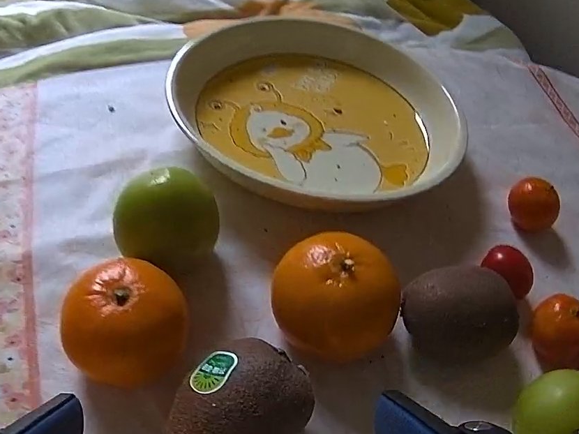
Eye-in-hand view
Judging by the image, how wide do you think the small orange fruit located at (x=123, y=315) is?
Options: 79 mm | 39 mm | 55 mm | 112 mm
55 mm
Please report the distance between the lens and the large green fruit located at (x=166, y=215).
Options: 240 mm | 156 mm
240 mm
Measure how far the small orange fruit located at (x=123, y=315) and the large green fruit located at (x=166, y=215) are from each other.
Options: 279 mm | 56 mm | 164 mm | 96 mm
56 mm
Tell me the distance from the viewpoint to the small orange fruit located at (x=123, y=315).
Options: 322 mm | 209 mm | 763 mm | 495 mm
209 mm
